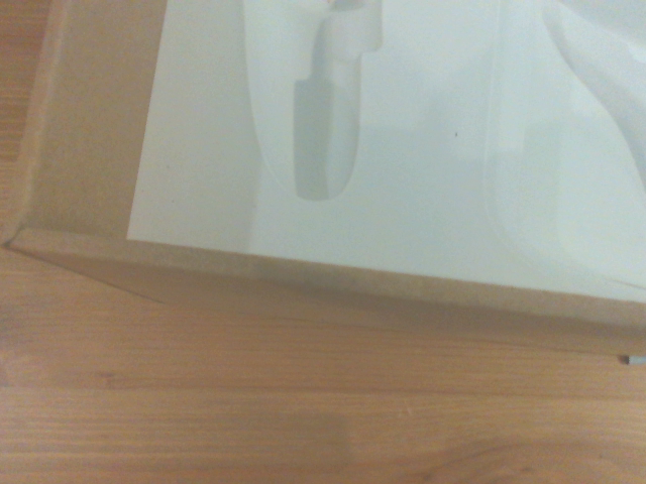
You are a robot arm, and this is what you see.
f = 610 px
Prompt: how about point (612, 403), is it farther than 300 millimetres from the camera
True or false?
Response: false

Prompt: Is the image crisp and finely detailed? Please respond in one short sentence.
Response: No, the image is somewhat soft and grainy.

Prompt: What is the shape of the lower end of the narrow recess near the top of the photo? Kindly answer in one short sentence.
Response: The lower end of the recess is rounded.

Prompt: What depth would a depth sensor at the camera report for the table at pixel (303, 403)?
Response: around 235 millimetres

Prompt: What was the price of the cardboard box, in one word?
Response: Unknown

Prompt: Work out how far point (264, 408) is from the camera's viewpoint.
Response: around 234 millimetres

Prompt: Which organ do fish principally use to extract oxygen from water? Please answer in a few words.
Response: Their gills

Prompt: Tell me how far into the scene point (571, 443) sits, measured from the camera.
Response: around 232 millimetres

